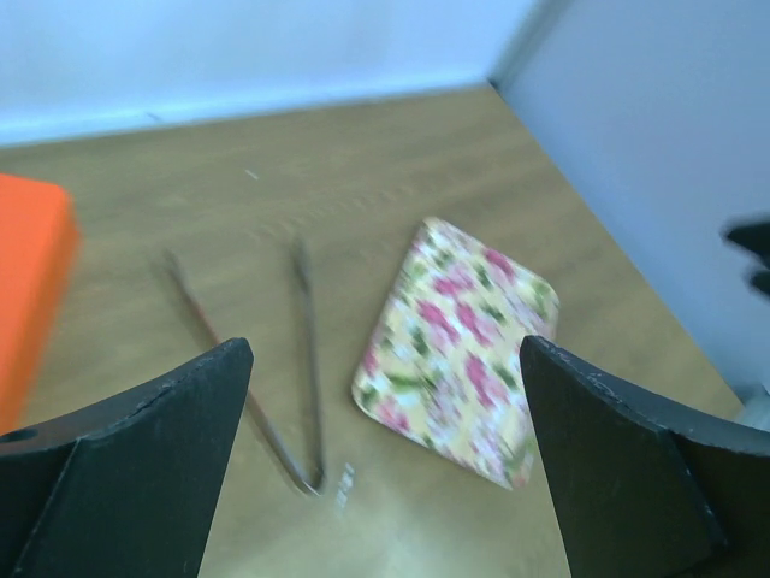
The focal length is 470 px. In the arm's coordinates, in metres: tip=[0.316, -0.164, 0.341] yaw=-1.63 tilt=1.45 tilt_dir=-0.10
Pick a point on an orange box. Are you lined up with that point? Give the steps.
Orange box: pixel (39, 229)
Going straight down, the gripper lands at: (255, 501)
Offset right in the image: about -0.218 m
Offset up in the image: about 0.191 m
Image right, in the arm's axes = (cos(yaw), sin(yaw)) = (cos(-1.63), sin(-1.63)) = (-0.059, -0.998)
Image up, in the arm's axes = (-sin(yaw), cos(yaw)) = (0.998, -0.059)
Move = offset right * image right + offset up * image up = -0.218 * (-0.059, -0.998) + 0.191 * (0.998, -0.059) = (0.203, 0.206) m
New position = tip + move = (0.316, -0.164) + (0.203, 0.206) = (0.519, 0.042) m
Length of the move = sqrt(0.203^2 + 0.206^2) = 0.289 m
Lined up (within 0.02 m)? 0.289 >= 0.02, so no
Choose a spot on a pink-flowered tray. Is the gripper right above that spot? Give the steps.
Pink-flowered tray: pixel (439, 376)
Going straight down, the gripper lands at: (255, 501)
Offset right in the image: about 0.189 m
Offset up in the image: about 0.144 m
Image right, in the arm's axes = (cos(yaw), sin(yaw)) = (cos(-1.63), sin(-1.63)) = (-0.059, -0.998)
Image up, in the arm's axes = (-sin(yaw), cos(yaw)) = (0.998, -0.059)
Move = offset right * image right + offset up * image up = 0.189 * (-0.059, -0.998) + 0.144 * (0.998, -0.059) = (0.133, -0.197) m
New position = tip + move = (0.316, -0.164) + (0.133, -0.197) = (0.449, -0.361) m
Length of the move = sqrt(0.133^2 + (-0.197)^2) = 0.238 m
Lined up (within 0.02 m)? 0.238 >= 0.02, so no
